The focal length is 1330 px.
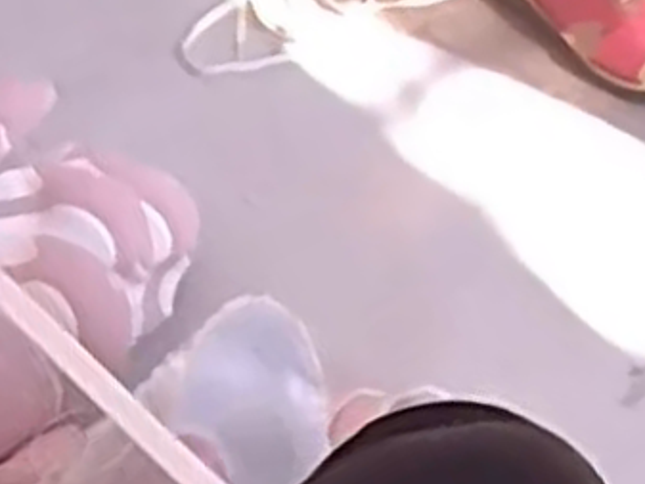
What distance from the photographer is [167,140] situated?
3.293 feet

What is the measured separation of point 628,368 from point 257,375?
0.326 metres

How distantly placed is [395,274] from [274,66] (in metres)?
0.202

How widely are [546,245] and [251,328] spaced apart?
1.121ft

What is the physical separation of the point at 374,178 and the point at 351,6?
163mm

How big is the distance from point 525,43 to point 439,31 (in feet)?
0.224

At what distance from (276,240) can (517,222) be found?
172 millimetres

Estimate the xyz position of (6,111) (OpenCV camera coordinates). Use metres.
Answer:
(-0.197, -0.083, 0.873)

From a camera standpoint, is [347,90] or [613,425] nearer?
[613,425]

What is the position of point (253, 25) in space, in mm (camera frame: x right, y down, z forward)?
(-52, -167, 1038)

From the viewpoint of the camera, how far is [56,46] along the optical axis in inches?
40.88

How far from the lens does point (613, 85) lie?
3.215ft

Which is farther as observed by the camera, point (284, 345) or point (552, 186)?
point (552, 186)

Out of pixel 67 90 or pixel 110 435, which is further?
pixel 67 90

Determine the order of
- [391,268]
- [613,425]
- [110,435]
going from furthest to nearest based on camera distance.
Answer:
[391,268] → [613,425] → [110,435]

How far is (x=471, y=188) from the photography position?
3.104 ft

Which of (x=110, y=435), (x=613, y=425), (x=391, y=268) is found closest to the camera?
(x=110, y=435)

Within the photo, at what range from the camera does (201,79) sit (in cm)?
102.0

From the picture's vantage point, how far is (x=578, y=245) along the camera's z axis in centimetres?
91.0

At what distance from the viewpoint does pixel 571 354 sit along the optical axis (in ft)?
2.860

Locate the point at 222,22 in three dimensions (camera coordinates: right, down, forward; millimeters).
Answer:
(-75, -170, 1039)

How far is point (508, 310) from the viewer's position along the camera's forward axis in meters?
0.897

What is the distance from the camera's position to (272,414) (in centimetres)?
63.1
